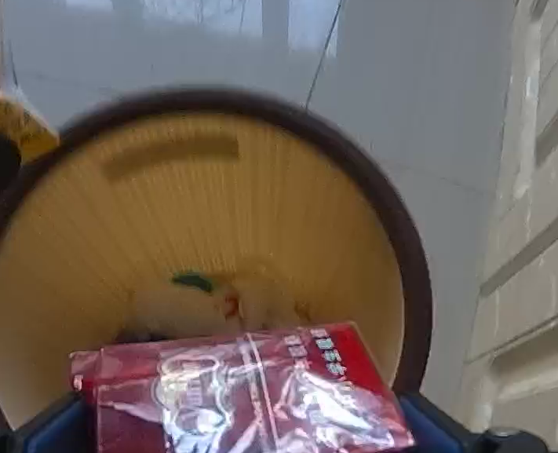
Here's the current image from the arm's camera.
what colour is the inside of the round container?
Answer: it's a yellowish tan.
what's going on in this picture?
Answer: a gripper is holding a shiny red packet over a round bin with a dark rim and some trash at the bottom, standing on a glossy tiled floor.
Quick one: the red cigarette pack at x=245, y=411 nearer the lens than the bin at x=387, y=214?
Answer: Yes.
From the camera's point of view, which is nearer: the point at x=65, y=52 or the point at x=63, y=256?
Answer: The point at x=63, y=256 is the nearer one.
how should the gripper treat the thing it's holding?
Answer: keep a light but steady grip so the packet doesn't get crushed or slip on its shiny wrap.
